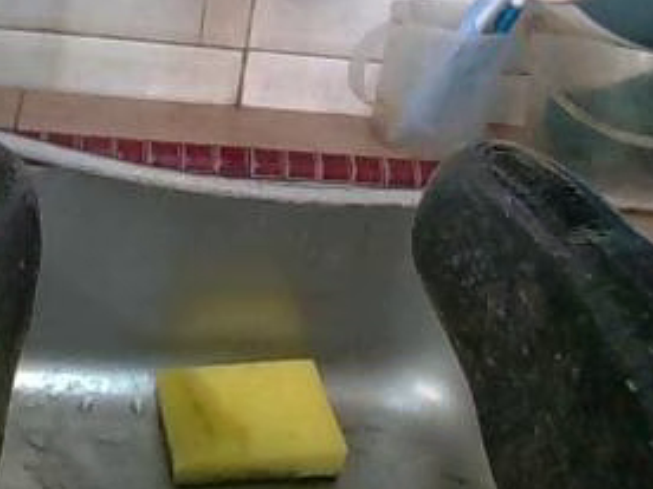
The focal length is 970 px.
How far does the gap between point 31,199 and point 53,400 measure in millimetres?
463

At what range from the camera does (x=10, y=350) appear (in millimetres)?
89

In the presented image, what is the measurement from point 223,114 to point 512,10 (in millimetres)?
174

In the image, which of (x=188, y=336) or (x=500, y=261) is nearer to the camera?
(x=500, y=261)

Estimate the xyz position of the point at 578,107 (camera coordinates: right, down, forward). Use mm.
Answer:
(130, -74, 521)

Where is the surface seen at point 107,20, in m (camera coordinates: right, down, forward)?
(-0.130, -0.133, 0.541)

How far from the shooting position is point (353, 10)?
57.5cm

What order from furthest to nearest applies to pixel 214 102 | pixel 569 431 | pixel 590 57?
1. pixel 214 102
2. pixel 590 57
3. pixel 569 431

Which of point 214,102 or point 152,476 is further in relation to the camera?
point 214,102

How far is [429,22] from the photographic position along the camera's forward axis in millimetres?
541

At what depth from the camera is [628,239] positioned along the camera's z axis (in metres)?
0.084

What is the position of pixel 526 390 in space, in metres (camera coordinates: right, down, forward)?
(0.016, 0.012, 0.086)

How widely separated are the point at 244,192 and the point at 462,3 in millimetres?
196

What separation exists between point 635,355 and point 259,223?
451mm

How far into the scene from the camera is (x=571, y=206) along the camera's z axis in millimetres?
89

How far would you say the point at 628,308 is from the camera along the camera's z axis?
0.075 metres

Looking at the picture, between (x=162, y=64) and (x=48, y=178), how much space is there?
0.389 feet

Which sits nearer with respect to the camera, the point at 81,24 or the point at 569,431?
the point at 569,431

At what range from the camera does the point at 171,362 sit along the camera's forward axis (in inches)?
21.75

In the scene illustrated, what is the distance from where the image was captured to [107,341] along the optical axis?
21.25 inches

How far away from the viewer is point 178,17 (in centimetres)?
55.1

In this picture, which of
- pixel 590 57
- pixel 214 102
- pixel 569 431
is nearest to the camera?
pixel 569 431
